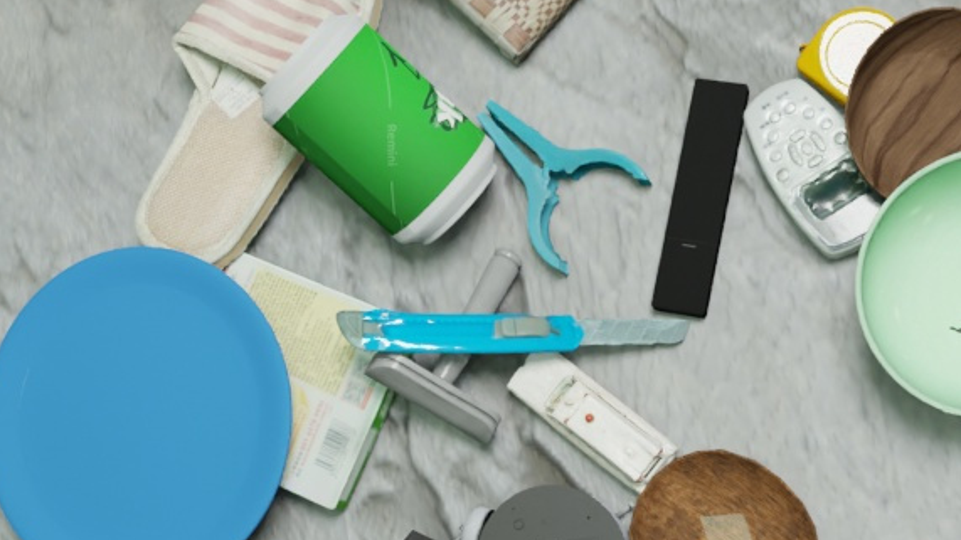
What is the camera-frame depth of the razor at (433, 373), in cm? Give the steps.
Edges: (517, 255), (424, 411)
Actual size across the line of sight: about 11.5 cm
Size in the image = sqrt((517 - 424)^2 + (411 - 255)^2) = 182 px
Focal length: about 1540 px
Distance = focal length * actual size / size in the image = 1540 * 11.5 / 182 = 97.3 cm
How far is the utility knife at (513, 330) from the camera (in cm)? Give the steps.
Edges: (341, 330), (685, 339)
Actual size across the line of sight: about 21.1 cm
Size in the image = sqrt((685 - 341)^2 + (339 - 330)^2) = 344 px
Distance = focal length * actual size / size in the image = 1540 * 21.1 / 344 = 94.5 cm
